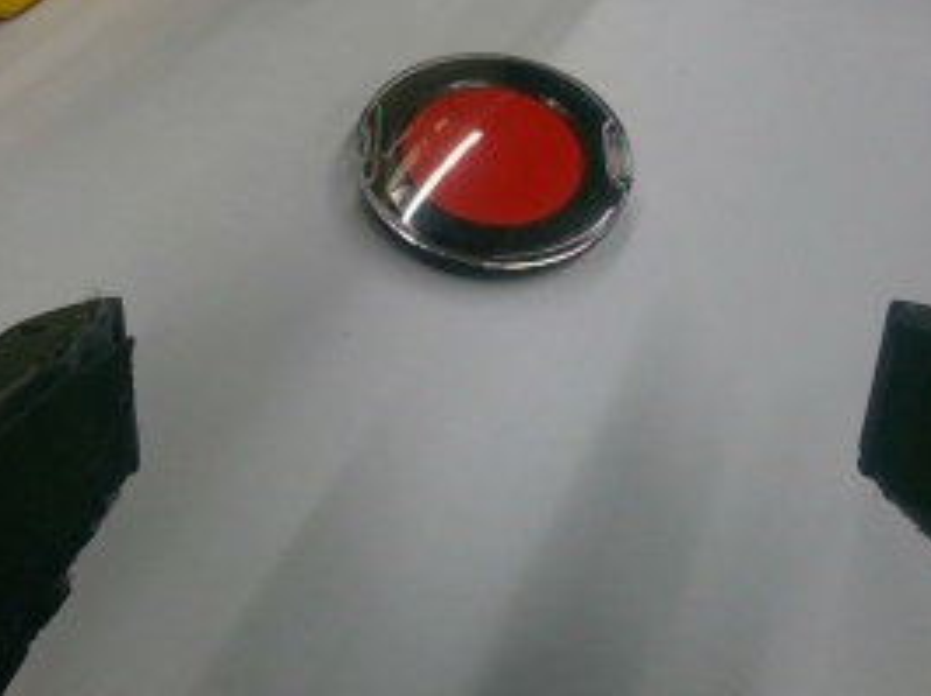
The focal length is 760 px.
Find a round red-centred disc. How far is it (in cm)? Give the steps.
Pixel: (495, 159)
Opposite edges: (407, 157), (582, 157)
Apparent span = 582 − 407 = 175 px
Actual span ≈ 4.0 cm
Depth = focal length × actual span ÷ apparent span = 760 × 4.0 ÷ 175 = 17.4 cm
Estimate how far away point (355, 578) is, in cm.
12.6
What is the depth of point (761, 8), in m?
0.221
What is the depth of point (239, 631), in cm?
12.0
